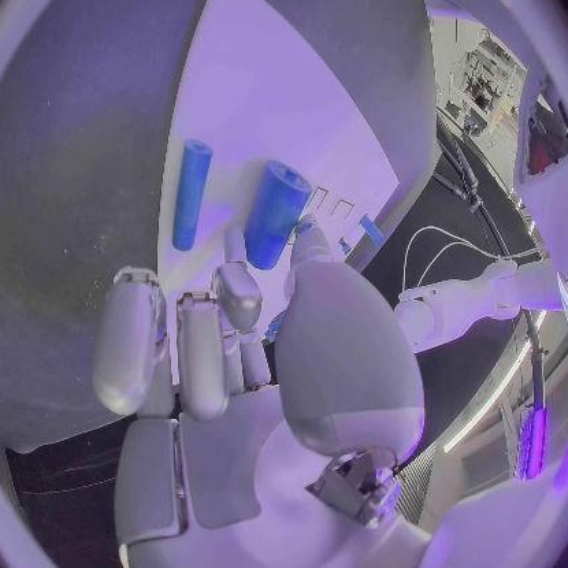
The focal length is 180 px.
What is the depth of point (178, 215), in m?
0.087
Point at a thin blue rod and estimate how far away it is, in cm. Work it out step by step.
Pixel: (192, 195)
Edges: (181, 249), (199, 141)
Apparent size = √((199 - 181)² + (249 - 141)²) = 109 px
Actual size ≈ 4.8 cm
Depth = focal length · actual size / apparent size = 180 · 4.8 / 109 = 7.9 cm
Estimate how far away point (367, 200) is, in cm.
25.6
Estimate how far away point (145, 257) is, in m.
0.106
